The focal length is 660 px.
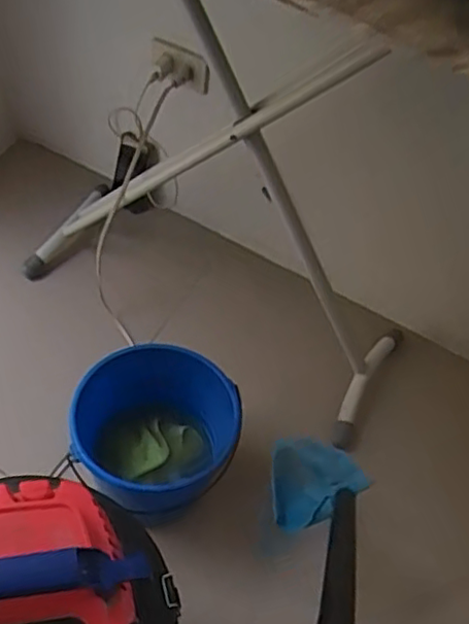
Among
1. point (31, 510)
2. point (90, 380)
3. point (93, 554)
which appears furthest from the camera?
point (90, 380)

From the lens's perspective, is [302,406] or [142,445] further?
[302,406]

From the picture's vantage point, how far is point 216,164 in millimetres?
1347

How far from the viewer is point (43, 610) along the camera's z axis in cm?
53.7

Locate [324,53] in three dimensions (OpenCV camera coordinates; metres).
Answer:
(0.103, -0.307, 0.888)

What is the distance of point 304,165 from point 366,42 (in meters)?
0.266

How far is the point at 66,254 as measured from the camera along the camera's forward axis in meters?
1.390

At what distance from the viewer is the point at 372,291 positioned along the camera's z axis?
1.324 meters

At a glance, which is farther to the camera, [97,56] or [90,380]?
[97,56]

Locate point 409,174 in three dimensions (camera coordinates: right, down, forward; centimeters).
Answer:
(25.4, -19.4, 106.8)

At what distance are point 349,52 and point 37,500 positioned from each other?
63.7 centimetres

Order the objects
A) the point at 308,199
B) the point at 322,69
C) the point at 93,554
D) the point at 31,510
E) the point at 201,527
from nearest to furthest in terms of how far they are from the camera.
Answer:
the point at 93,554 → the point at 31,510 → the point at 322,69 → the point at 308,199 → the point at 201,527

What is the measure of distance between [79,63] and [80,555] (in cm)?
107.4

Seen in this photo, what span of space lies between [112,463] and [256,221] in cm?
62.0

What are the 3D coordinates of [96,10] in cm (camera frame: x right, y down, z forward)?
(-24.3, -50.2, 120.1)

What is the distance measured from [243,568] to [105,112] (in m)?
1.017

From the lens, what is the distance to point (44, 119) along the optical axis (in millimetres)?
1496

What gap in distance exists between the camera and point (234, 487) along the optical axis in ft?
4.448

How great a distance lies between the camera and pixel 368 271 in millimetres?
1290

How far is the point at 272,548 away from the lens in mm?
1033

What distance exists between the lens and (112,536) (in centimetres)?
61.7

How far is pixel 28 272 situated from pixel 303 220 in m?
0.585

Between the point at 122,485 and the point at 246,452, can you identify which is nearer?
the point at 122,485
